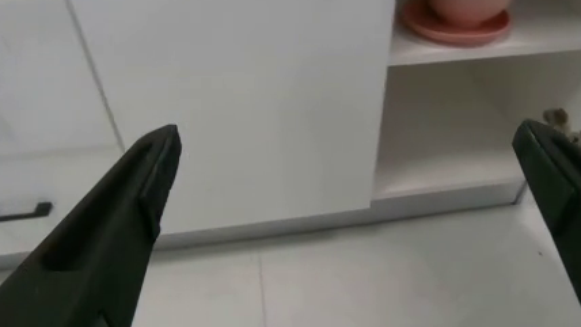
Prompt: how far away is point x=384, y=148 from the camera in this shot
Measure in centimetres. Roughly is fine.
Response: 90 centimetres

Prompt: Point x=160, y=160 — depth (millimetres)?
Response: 118 millimetres

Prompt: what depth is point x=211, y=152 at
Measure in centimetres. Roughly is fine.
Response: 68 centimetres

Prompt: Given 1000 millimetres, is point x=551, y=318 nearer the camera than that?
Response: Yes

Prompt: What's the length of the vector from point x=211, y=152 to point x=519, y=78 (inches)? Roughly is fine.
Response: 26 inches

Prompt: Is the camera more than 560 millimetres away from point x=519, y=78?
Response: Yes

